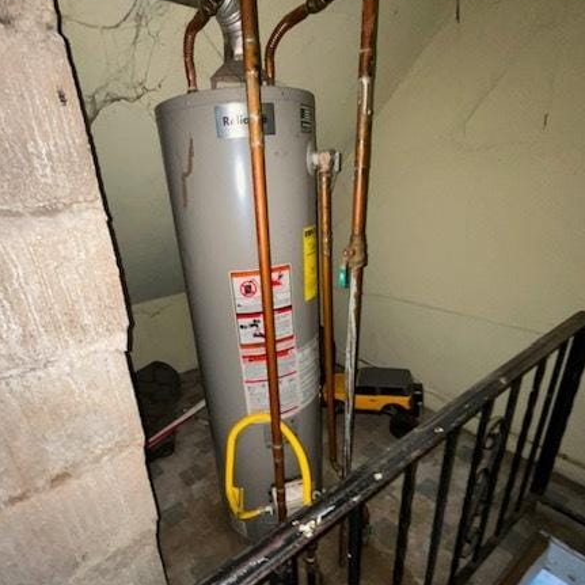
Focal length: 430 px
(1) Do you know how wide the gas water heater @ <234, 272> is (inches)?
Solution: I'd say 17.5 in.
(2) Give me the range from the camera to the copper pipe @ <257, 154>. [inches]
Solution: Around 47.4 in.
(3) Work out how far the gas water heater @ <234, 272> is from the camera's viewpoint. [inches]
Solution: I'd say 57.5 in.
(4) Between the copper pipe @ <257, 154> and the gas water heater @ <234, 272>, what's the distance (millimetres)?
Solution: Around 399 mm.
